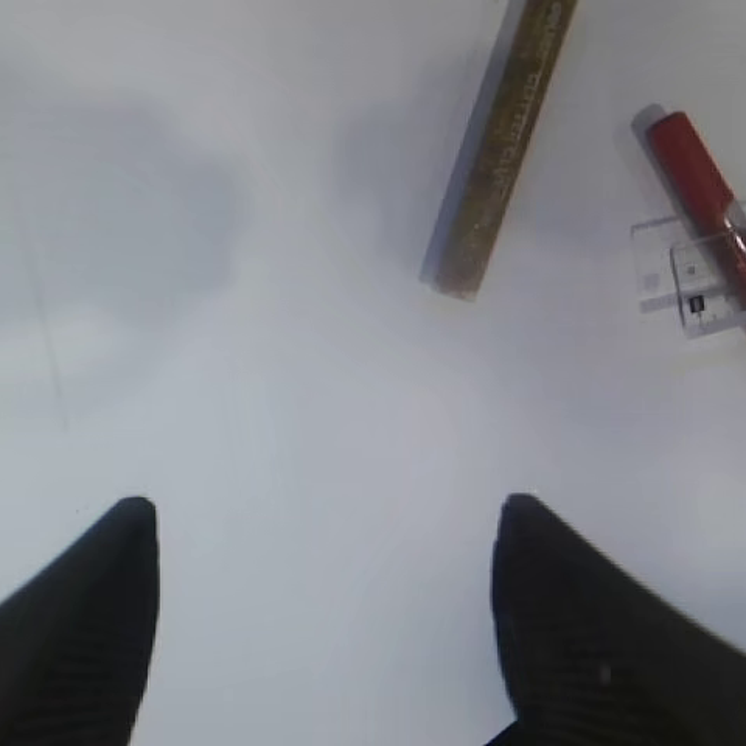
Input: Would shifting the gripper slightly rightward, as seen by the camera, bring it nearer to the gold glue stick at [508, 142]?
A: no
B: yes
Output: B
Input: Sweeping across the image from its left edge, which of the red glue stick at [693, 163] or the gold glue stick at [508, 142] would the gripper draw level with first?
A: the gold glue stick
B: the red glue stick
Output: A
